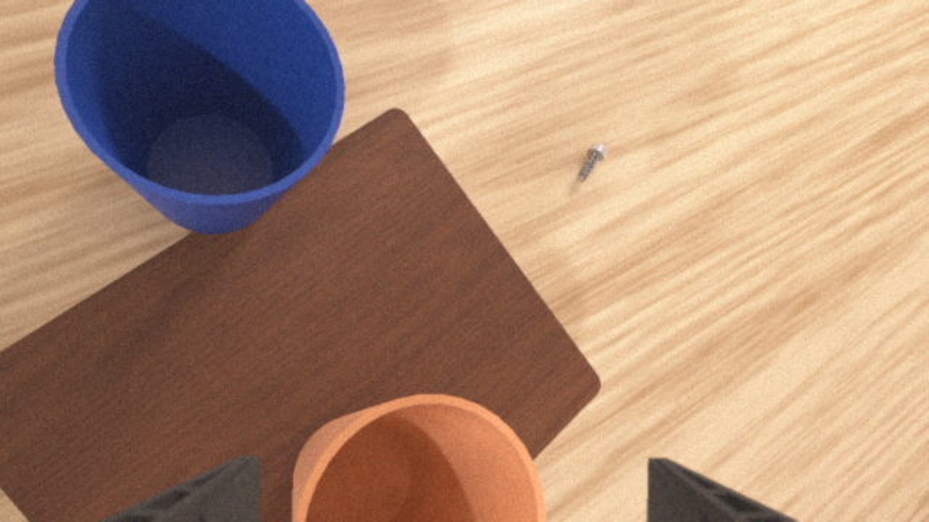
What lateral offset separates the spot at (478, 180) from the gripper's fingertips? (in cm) 1.3 cm right
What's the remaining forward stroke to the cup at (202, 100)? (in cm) roughly 17.4 cm
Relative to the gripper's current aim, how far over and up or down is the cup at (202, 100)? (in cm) 11.9 cm left, 11.7 cm up
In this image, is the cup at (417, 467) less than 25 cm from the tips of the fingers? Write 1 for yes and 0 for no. 1
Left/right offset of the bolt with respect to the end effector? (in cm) 8.6 cm right
